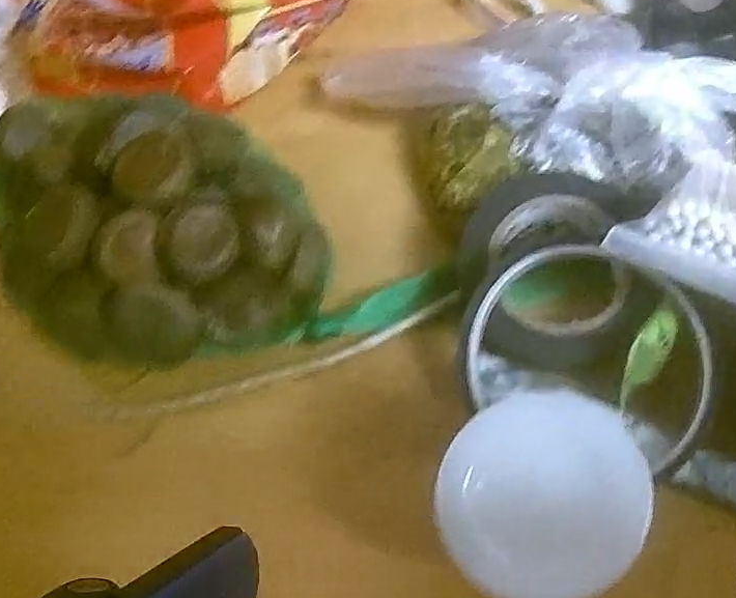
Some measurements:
- estimated depth of the tape rolls at 593,312 (cm): 25
- the white bottle at 543,500 distance from viewpoint (cm): 17
- pixel 558,584 distance to camera (cm): 16
